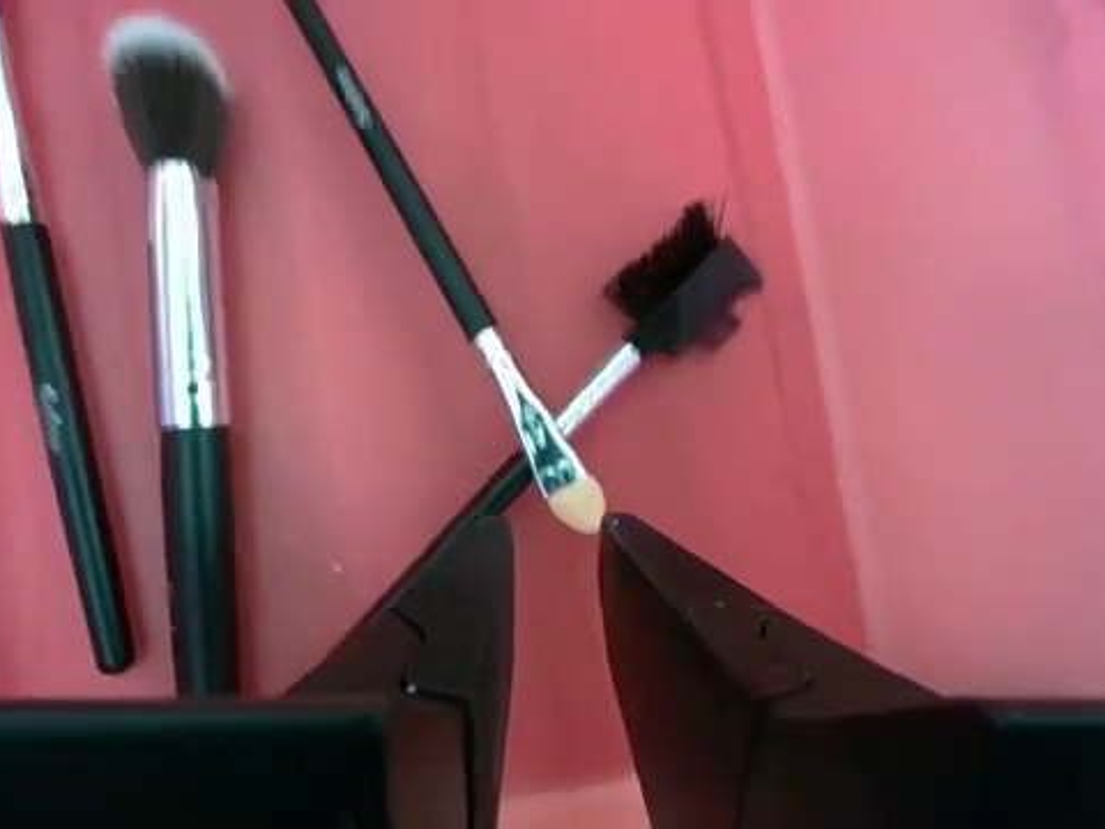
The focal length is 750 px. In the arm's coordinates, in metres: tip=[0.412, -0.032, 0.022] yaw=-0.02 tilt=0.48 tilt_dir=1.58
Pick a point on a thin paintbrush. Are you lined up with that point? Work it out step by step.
Thin paintbrush: at (567, 484)
Going straight down, the gripper lands at: (553, 544)
Error right in the image ≈ 0.003 m
Error up in the image ≈ 0.011 m
Image right, in the arm's axes = (cos(yaw), sin(yaw)) = (cos(-0.02), sin(-0.02)) = (1.000, -0.020)
Image up, in the arm's axes = (-sin(yaw), cos(yaw)) = (0.020, 1.000)
Move = error right * image right + error up * image up = 0.003 * (1.000, -0.020) + 0.011 * (0.020, 1.000) = (0.003, 0.011) m
Goal = tip + move = (0.412, -0.032) + (0.003, 0.011) = (0.415, -0.021) m
Length of the move = sqrt(0.003^2 + 0.011^2) = 0.011 m
Lined up (within 0.02 m)? 0.011 < 0.02, so yes
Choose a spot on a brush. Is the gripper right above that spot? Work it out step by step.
Brush: at (24, 231)
Going straight down, the gripper lands at: (553, 544)
Error right in the image ≈ -0.096 m
Error up in the image ≈ 0.056 m
Image right, in the arm's axes = (cos(yaw), sin(yaw)) = (cos(-0.02), sin(-0.02)) = (1.000, -0.020)
Image up, in the arm's axes = (-sin(yaw), cos(yaw)) = (0.020, 1.000)
Move = error right * image right + error up * image up = -0.096 * (1.000, -0.020) + 0.056 * (0.020, 1.000) = (-0.095, 0.058) m
Goal = tip + move = (0.412, -0.032) + (-0.095, 0.058) = (0.317, 0.026) m
Length of the move = sqrt((-0.095)^2 + 0.058^2) = 0.111 m
Lined up (within 0.02 m)? 0.111 >= 0.02, so no
